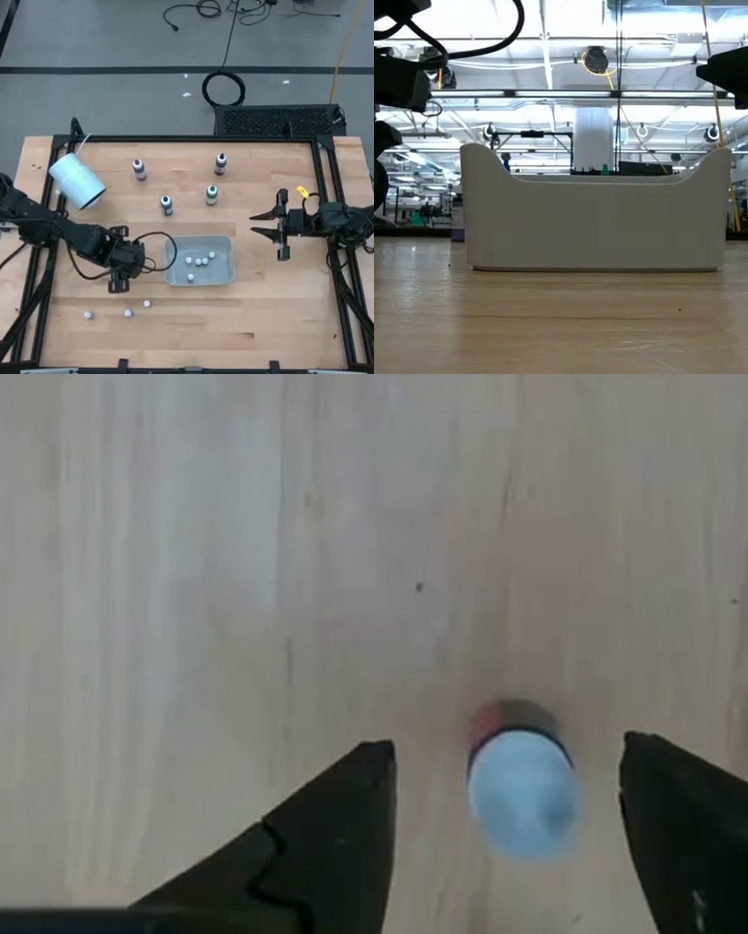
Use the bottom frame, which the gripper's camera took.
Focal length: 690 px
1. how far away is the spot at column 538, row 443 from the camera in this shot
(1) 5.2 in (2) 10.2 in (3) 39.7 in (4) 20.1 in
1
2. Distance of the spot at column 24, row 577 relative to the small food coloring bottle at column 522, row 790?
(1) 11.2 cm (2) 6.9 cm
1
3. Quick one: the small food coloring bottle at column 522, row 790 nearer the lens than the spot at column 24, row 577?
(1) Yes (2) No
1
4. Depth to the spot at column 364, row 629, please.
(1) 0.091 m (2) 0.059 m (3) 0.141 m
3
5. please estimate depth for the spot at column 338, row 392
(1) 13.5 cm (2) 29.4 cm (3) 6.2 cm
1
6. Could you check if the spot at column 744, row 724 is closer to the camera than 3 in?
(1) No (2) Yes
1
